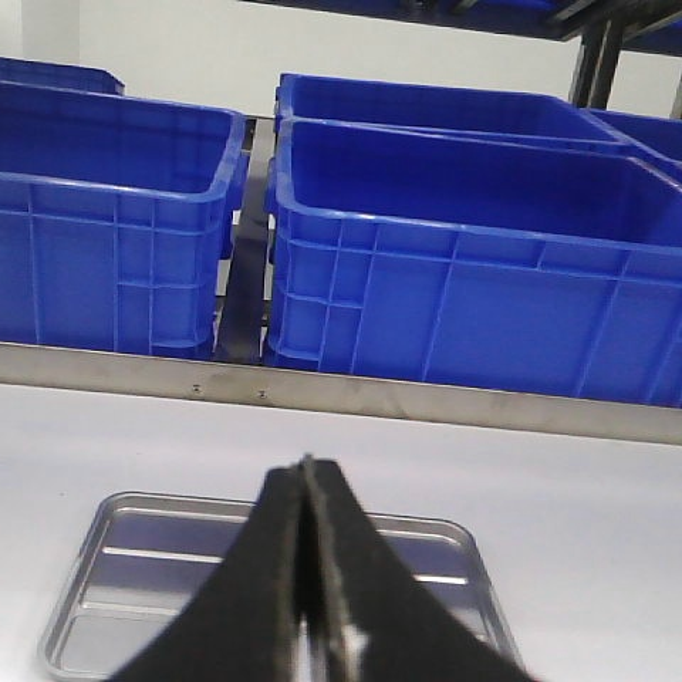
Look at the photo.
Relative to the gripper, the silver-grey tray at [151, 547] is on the left.
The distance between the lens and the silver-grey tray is 16.4 in.
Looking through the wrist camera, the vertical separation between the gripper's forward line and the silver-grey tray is 7.8 in down.
